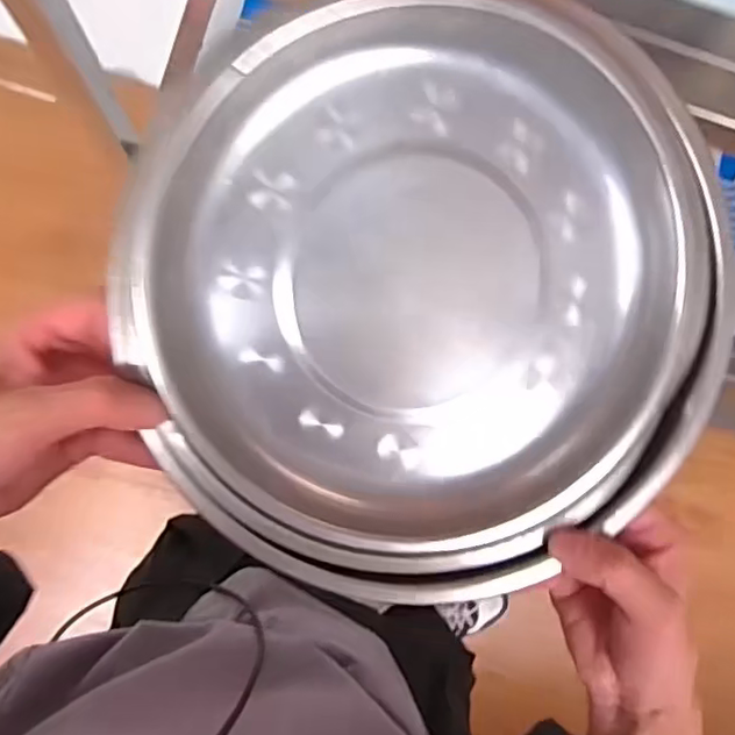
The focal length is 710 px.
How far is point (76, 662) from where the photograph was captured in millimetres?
375

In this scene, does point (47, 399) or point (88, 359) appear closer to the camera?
point (47, 399)

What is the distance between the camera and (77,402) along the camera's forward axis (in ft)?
0.922

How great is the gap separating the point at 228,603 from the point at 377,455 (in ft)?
0.566

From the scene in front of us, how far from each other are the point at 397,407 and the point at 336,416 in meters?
0.030

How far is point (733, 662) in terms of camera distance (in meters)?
1.433

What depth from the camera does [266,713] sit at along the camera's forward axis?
301mm

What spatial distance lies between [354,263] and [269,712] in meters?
0.203

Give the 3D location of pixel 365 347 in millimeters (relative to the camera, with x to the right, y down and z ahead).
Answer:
(-1, -9, 338)

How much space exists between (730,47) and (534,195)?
0.225 meters

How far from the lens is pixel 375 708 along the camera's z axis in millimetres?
368

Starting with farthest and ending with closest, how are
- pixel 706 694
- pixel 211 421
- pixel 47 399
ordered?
1. pixel 706 694
2. pixel 211 421
3. pixel 47 399

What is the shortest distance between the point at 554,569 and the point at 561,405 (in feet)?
0.252

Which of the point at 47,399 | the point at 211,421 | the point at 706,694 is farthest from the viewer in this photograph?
the point at 706,694

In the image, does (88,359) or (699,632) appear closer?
(88,359)

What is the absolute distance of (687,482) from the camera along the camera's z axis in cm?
147.2

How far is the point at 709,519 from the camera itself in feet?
4.831

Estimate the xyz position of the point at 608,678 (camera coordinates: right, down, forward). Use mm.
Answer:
(123, 159, 350)

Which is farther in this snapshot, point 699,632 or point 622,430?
point 699,632

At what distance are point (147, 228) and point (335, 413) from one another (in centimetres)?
11.6

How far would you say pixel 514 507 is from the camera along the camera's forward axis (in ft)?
1.094

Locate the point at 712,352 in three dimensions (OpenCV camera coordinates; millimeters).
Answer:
(157, -6, 322)

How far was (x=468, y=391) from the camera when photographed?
343 mm
